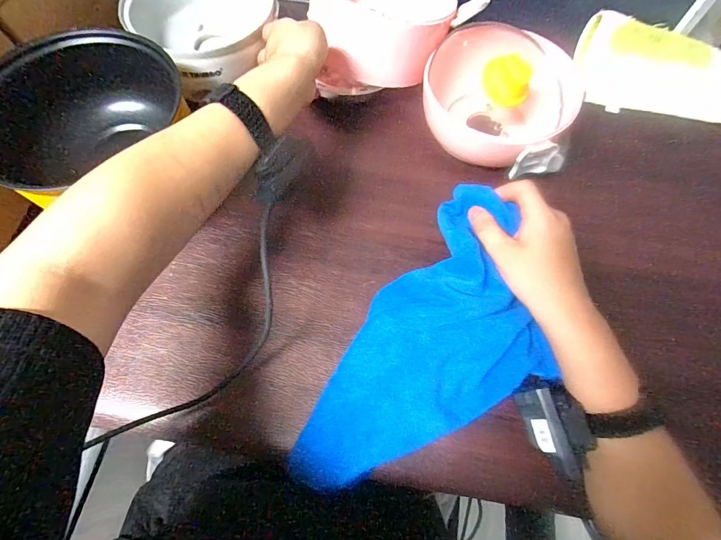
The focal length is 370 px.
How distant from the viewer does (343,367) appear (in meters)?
0.334

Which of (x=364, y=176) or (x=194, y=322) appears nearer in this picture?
(x=194, y=322)

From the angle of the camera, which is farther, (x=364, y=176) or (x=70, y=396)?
(x=364, y=176)

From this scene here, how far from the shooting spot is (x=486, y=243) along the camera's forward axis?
0.323 metres

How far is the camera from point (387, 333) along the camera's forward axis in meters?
0.334

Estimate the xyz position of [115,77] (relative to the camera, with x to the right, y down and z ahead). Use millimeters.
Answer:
(-250, -197, 378)

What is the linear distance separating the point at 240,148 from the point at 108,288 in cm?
13.6

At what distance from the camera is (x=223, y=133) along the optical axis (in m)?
0.276

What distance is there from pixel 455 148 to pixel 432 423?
29.4 centimetres

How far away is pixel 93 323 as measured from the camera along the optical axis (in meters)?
0.225

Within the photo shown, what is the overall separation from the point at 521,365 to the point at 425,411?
0.099 metres

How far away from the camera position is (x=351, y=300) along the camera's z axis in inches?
14.91

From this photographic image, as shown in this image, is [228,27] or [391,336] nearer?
[391,336]

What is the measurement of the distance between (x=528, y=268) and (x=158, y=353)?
0.349 meters

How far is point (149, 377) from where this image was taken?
0.349 metres

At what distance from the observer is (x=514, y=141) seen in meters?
0.385

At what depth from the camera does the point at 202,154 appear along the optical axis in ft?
0.865

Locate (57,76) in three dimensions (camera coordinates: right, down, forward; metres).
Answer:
(-0.287, -0.184, 0.352)

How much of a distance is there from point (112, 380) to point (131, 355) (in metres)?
0.026

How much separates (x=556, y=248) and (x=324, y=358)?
0.225 m

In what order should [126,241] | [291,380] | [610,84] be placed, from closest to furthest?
[126,241] < [291,380] < [610,84]

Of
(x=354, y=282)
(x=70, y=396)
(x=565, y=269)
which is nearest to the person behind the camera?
(x=70, y=396)

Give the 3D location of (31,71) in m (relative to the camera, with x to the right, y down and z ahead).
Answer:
(-0.302, -0.182, 0.340)
